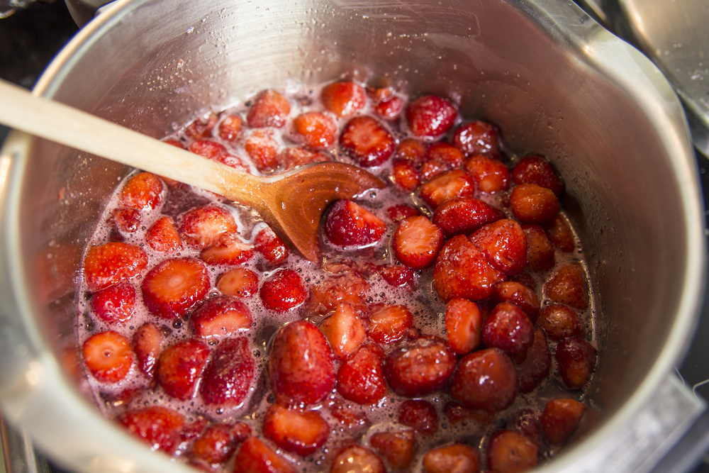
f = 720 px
The strawberry near (x=301, y=364) — how wide is it in reality?
1: 2.6 cm 2: 5.2 cm

1

How wide is the halved strawberry near (x=229, y=374), so I know how far to open the claw?
1: 3.4 cm 2: 2.0 cm

2

how big is the halved strawberry near (x=229, y=374) lengthwise
1: 3.0 cm 2: 5.9 cm

1

What is the distance between the camera and the halved strawberry near (x=229, y=374)?
1: 29.5 cm 2: 19.4 cm

1

Not the pixel distance, the real one: how far is the strawberry near (x=301, y=364) from the halved strawberry near (x=229, y=374)?
1: 3.2 cm 2: 6.2 cm

1

